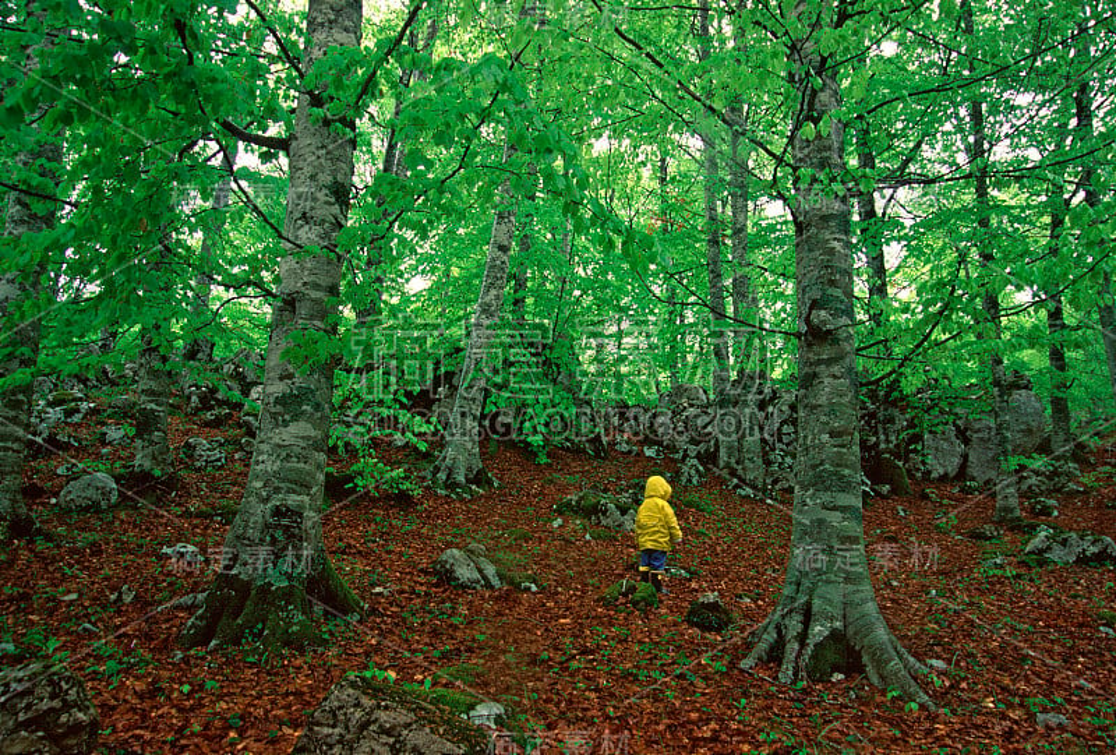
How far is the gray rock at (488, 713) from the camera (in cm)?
376.4
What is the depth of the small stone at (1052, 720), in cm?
410.5
